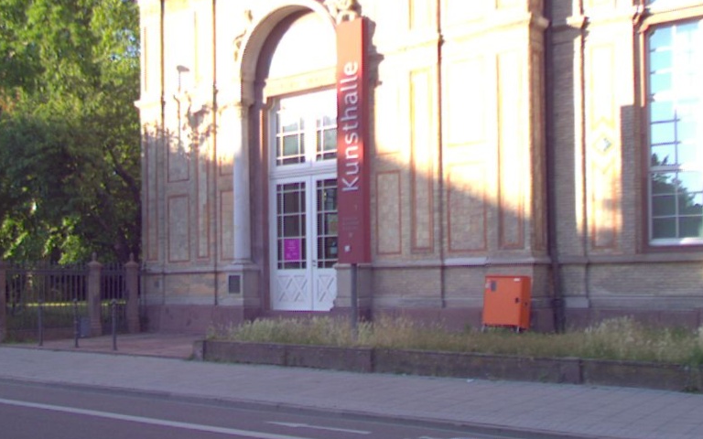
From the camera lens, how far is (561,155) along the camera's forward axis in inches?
747

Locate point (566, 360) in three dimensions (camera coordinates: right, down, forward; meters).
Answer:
(2.91, 1.88, 12.79)

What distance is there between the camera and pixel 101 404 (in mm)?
12350

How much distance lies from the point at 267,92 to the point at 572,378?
1263cm

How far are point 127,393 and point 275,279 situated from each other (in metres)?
10.1

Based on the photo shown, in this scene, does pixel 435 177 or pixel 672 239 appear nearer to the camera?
pixel 672 239

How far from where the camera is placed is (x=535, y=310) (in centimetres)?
1811

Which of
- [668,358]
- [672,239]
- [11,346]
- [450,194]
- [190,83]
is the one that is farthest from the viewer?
[190,83]

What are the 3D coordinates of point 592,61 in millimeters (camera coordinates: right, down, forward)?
(4730, -3030, 18872)

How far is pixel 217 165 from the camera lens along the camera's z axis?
23956 millimetres

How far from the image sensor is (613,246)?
18381 mm

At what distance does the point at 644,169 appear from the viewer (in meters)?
18.4

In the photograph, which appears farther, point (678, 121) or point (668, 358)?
point (678, 121)

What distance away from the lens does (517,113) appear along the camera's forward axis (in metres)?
18.7

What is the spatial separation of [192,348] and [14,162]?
7.46 meters

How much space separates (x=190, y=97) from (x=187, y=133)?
99 centimetres

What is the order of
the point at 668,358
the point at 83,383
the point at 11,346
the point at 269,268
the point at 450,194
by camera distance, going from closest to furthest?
the point at 668,358
the point at 83,383
the point at 450,194
the point at 11,346
the point at 269,268

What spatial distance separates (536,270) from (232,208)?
858 centimetres

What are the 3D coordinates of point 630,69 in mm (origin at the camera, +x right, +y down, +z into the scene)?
(5333, -2801, 18443)

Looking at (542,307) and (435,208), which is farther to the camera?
(435,208)

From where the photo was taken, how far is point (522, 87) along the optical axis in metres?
18.7

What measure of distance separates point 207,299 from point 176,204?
289 cm

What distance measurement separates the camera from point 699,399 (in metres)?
11.2
